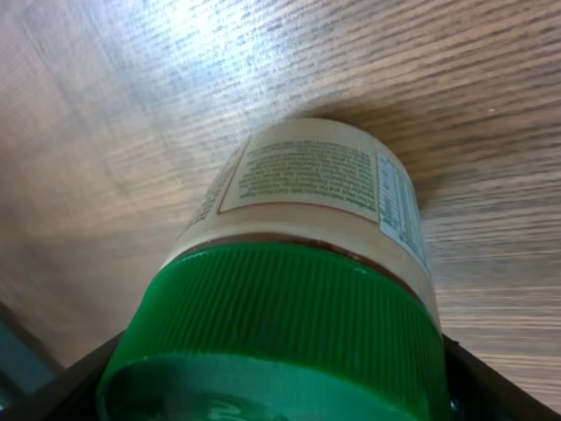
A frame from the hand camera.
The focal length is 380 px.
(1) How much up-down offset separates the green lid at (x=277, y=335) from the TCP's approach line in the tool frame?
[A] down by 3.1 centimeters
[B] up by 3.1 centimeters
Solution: B
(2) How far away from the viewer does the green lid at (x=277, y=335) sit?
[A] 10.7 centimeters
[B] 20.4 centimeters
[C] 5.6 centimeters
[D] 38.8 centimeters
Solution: C
